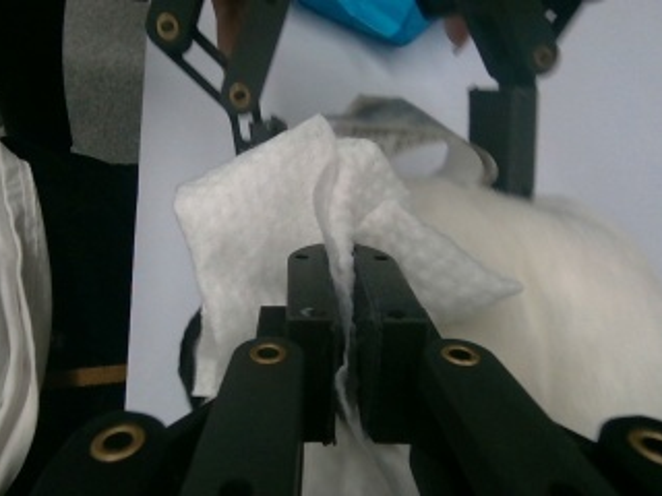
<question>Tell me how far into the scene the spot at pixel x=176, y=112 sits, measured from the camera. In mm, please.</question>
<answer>288 mm or so.</answer>
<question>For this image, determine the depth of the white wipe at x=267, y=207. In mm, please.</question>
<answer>About 94 mm from the camera.</answer>
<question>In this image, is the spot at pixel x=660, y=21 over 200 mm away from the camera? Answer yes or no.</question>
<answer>Yes.</answer>
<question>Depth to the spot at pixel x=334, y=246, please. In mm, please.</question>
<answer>Depth: 99 mm.</answer>
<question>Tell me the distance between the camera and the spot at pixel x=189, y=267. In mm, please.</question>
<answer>Roughly 231 mm from the viewpoint.</answer>
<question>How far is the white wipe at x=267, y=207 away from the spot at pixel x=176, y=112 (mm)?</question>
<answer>Roughly 227 mm in a straight line.</answer>
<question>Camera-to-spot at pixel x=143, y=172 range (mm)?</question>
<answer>Somewhere near 259 mm.</answer>
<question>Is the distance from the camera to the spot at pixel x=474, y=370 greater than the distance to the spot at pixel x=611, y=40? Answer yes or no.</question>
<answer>No.</answer>
